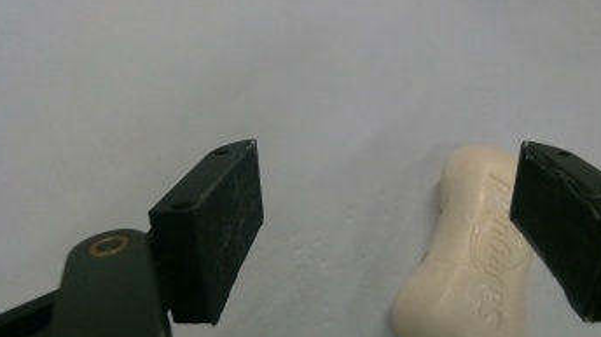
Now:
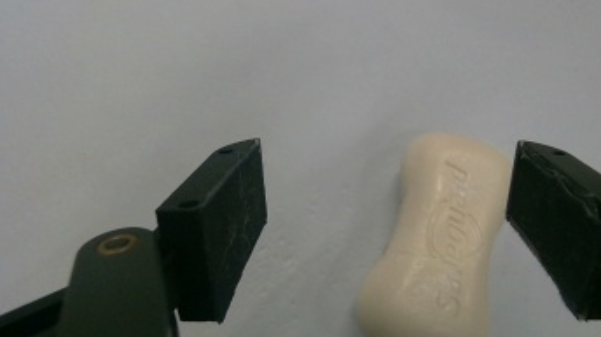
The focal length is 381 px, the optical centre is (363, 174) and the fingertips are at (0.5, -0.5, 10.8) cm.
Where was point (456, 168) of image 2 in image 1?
[500, 181]
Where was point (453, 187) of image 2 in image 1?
[496, 200]
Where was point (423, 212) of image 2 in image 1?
[466, 222]
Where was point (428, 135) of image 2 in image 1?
[469, 148]
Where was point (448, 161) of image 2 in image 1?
[491, 174]
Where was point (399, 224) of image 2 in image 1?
[439, 233]
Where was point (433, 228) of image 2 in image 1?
[475, 238]
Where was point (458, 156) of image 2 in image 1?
[502, 169]
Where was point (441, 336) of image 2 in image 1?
out of view
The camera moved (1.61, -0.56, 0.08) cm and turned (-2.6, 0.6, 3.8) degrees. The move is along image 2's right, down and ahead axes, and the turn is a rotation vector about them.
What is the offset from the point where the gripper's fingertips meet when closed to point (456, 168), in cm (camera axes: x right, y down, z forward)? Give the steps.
Same point in image 1: (500, 181)
Lens distortion: small
With the camera's turn undone = (500, 181) rotated by (2.6, -0.6, -3.8) degrees = (495, 155)
Shift in x = 495 - 456 = 39 px
Pixels from centre = 495 - 363 = 132 px
Depth = (focal length * move right - pixels from centre * move ahead) / shift = (381 * 1.61 - 132 * 0.08) / 39 = (613.41 - 10.56) / 39 = 602.85 / 39 = 15.5 cm
Right of the camera = (x - centre x) * depth / focal length = (456 - 363) * 15.5 / 381 = 3.8 cm
Down from the camera = (y - centre y) * depth / focal length = (168 - 174) * 15.5 / 381 = -0.2 cm
Offset = (right, down, depth) - fingertips = (3.8, -0.2, 15.5) - (0.5, -0.5, 10.8) = (3.3, 0.3, 4.7) cm
Is that point where the fingertips would close? no
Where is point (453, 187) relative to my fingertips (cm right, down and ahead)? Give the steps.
Same point in image 1: (496, 200)
Lens distortion: small
With the camera's turn undone = (496, 200) rotated by (2.6, -0.6, -3.8) degrees = (492, 174)
Shift in x = 492 - 453 = 39 px
Pixels from centre = 492 - 363 = 129 px
Depth = (focal length * move right - pixels from centre * move ahead) / shift = (381 * 1.61 - 129 * 0.08) / 39 = (613.41 - 10.32) / 39 = 603.09 / 39 = 15.5 cm
Right of the camera = (x - centre x) * depth / focal length = (453 - 363) * 15.5 / 381 = 3.7 cm
Down from the camera = (y - centre y) * depth / focal length = (187 - 174) * 15.5 / 381 = 0.5 cm
Offset = (right, down, depth) - fingertips = (3.7, 0.5, 15.5) - (0.5, -0.5, 10.8) = (3.2, 1.0, 4.7) cm
Is that point where the fingertips would close? no
